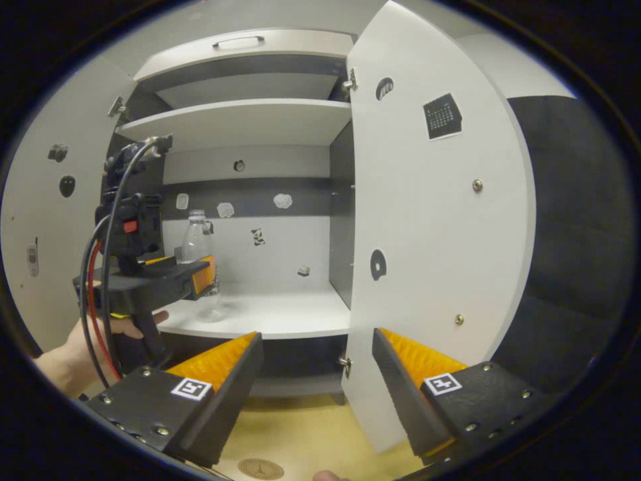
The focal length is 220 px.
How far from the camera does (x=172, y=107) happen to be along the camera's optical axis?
38.3cm

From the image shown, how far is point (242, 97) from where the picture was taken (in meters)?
0.445

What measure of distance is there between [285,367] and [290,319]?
8.49 inches

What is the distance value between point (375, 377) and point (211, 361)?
24.3 cm

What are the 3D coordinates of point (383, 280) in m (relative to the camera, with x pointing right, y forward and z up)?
(0.074, 0.237, -0.052)

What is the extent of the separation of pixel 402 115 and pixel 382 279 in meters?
0.207

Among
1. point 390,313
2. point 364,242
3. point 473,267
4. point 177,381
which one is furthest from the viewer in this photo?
point 364,242

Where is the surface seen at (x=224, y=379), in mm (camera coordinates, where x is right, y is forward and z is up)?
(-46, 74, -77)

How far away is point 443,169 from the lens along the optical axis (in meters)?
0.133

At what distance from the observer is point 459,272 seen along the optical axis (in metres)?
0.122

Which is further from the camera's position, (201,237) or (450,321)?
(201,237)

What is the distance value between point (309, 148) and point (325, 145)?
47 mm

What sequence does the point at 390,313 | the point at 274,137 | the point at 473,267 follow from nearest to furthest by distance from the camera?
the point at 473,267
the point at 390,313
the point at 274,137

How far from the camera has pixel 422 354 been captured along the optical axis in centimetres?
9.6

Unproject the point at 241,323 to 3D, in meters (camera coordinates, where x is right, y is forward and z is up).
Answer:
(-0.140, 0.335, -0.168)

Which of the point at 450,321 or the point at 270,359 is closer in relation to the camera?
the point at 450,321

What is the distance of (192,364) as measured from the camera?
0.082 meters

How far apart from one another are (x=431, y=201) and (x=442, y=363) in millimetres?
133

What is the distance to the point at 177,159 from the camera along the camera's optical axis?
1.504 feet

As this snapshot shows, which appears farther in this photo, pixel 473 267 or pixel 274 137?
pixel 274 137

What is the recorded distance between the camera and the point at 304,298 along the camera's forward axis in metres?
0.472

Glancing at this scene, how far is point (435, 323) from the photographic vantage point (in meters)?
0.143

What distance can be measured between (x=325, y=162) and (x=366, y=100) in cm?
33.1
